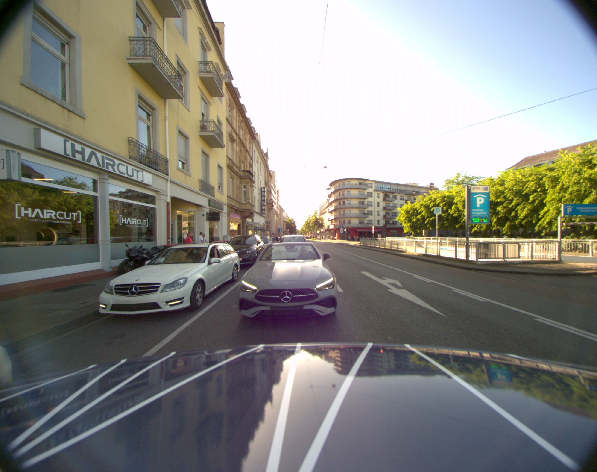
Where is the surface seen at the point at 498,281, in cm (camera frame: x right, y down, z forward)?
(726, 158, 765)

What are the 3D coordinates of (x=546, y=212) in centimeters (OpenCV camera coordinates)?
(1987, -209, 1687)

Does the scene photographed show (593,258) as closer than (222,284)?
No

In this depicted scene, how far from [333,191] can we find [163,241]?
60.0 meters

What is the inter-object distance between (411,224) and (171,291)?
115 ft

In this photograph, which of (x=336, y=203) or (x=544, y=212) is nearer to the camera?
(x=544, y=212)

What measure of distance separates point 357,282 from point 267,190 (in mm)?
41398

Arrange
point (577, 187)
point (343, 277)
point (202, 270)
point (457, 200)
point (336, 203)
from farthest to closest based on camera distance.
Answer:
point (336, 203) → point (457, 200) → point (577, 187) → point (343, 277) → point (202, 270)

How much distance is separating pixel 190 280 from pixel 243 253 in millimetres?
5608

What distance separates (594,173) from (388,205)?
55989mm

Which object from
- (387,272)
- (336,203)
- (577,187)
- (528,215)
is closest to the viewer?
(387,272)

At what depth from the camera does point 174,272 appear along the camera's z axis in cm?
483

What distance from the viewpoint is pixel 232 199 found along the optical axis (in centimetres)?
2103

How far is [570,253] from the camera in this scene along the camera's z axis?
15.2m

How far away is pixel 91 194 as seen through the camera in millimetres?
7178

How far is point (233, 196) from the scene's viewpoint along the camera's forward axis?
21.9m

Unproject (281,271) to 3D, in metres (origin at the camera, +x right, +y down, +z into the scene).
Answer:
(-0.37, 0.68, 4.35)

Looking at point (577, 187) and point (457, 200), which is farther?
point (457, 200)

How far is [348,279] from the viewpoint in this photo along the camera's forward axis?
7.82 m

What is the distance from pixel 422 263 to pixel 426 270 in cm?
313

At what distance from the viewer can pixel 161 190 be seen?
33.9 feet

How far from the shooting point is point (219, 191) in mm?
17810

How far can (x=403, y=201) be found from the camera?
69933mm
